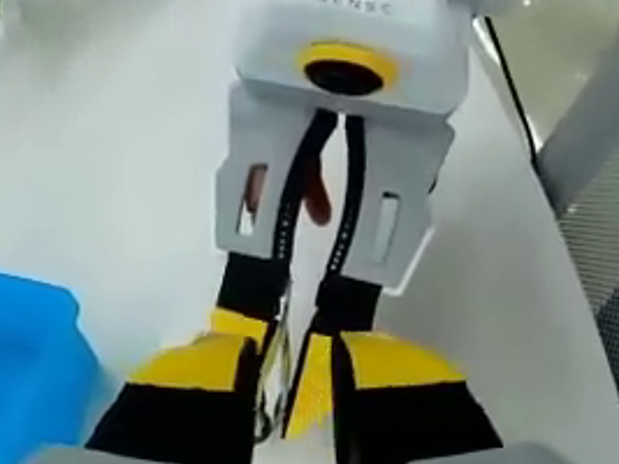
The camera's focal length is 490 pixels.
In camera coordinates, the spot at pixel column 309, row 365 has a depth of 17.3 centimeters.
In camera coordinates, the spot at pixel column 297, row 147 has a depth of 17.6 centimeters.
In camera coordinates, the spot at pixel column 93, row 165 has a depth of 33.6 centimeters.
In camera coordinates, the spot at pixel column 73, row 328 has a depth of 19.7 centimeters.
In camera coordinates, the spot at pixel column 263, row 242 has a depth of 17.6 centimeters.
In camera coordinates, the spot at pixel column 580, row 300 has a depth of 24.9 centimeters.
